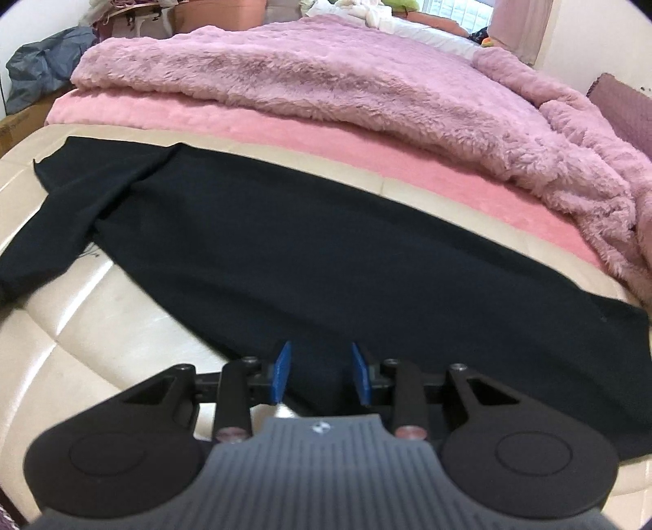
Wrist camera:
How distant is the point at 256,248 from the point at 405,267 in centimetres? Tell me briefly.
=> Looks like 12.0 centimetres.
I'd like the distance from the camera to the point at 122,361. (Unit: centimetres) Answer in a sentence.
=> That's 17.2 centimetres.
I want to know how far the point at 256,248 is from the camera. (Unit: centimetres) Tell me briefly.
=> Roughly 23.2 centimetres from the viewpoint.
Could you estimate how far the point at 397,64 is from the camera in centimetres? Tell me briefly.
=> 60.4 centimetres, roughly.
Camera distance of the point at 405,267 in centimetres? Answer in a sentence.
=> It's roughly 24.3 centimetres from the lens.
